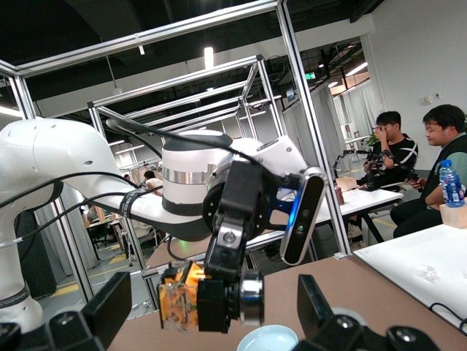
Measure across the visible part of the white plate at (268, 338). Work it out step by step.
Physical size ≈ 16.7 cm
Opposite edges: (244, 337), (297, 337)
Apparent size = 297 − 244 = 53 px
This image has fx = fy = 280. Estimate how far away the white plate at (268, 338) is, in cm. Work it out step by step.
Distance from the camera = focal length × physical size ÷ apparent size = 280 × 16.7 ÷ 53 = 88.2 cm
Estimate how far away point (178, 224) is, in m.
0.43
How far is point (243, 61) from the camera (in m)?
2.02
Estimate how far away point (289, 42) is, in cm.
123.6
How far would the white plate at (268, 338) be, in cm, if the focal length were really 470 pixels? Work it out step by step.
Distance from the camera = focal length × physical size ÷ apparent size = 470 × 16.7 ÷ 53 = 148.1 cm
